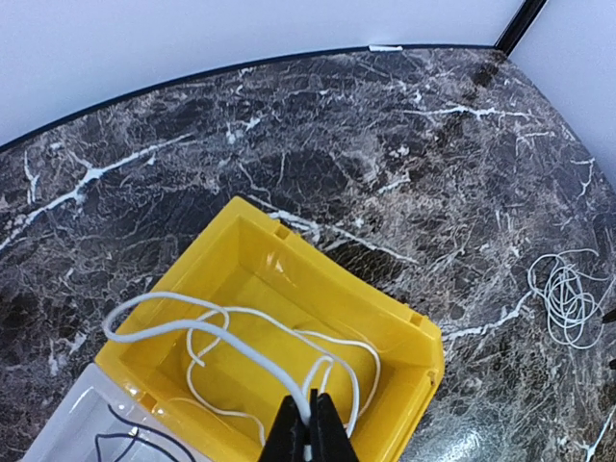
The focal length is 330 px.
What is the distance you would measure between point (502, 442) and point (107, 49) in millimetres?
538

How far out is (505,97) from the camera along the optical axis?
44.0 cm

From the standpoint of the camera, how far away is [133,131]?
285 millimetres

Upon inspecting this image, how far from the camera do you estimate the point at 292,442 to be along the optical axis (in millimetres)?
67

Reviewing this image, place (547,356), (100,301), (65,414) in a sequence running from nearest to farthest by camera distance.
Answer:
(65,414) < (100,301) < (547,356)

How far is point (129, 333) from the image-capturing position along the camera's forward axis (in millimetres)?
141

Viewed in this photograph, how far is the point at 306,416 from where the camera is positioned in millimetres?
78

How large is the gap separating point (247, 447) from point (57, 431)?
104mm

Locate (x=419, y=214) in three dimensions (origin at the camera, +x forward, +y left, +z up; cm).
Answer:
(29.9, -11.3, 1.7)

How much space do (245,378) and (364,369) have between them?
0.086 meters

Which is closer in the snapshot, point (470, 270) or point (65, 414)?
point (65, 414)

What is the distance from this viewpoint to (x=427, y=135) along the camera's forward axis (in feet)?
1.152

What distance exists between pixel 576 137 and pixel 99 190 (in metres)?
0.744

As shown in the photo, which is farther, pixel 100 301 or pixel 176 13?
pixel 176 13

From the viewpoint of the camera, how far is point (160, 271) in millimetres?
235

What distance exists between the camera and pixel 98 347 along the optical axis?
7.92 inches

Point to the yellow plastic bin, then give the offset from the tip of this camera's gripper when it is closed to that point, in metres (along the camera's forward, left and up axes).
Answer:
(423, 385), offset (0.095, -0.077, -0.044)

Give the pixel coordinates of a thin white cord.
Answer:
(207, 334)

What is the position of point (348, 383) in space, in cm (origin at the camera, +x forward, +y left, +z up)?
(22.0, -3.5, -10.9)
